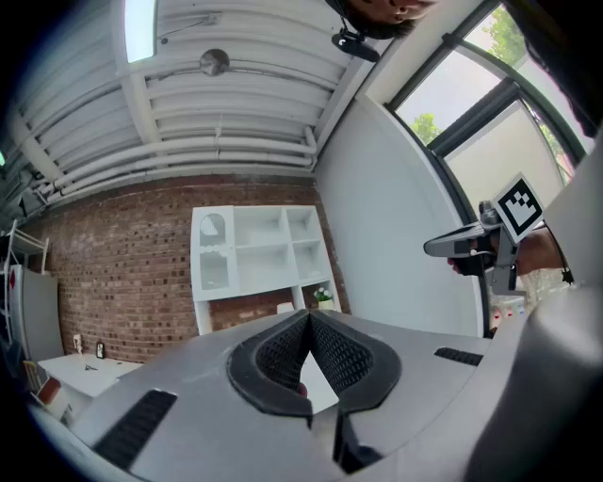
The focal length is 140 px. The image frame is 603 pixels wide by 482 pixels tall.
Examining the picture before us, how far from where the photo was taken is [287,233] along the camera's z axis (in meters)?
1.104

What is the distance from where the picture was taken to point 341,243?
148.6 centimetres

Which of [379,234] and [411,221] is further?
[379,234]

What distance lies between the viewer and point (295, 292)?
42.54 inches

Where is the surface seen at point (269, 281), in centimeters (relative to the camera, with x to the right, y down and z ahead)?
(-30.2, 35.6, 115.9)

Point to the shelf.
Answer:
[259, 253]

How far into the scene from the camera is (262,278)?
3.767 feet

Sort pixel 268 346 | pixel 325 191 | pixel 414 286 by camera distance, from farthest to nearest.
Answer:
pixel 325 191 → pixel 414 286 → pixel 268 346

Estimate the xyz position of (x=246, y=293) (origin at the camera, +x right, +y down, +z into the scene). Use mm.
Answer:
(-385, 347, 857)

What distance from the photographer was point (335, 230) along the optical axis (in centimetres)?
155.7

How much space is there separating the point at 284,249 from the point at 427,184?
1138mm

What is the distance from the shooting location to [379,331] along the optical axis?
0.069 metres

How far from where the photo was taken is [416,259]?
804mm

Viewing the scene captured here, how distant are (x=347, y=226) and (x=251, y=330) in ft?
4.606

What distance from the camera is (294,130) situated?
56.84 inches

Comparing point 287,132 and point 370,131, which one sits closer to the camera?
point 370,131

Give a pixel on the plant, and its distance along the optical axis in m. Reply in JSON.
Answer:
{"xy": [322, 296], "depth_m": 1.053}

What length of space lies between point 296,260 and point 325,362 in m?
1.236

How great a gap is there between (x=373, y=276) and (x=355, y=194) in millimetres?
753
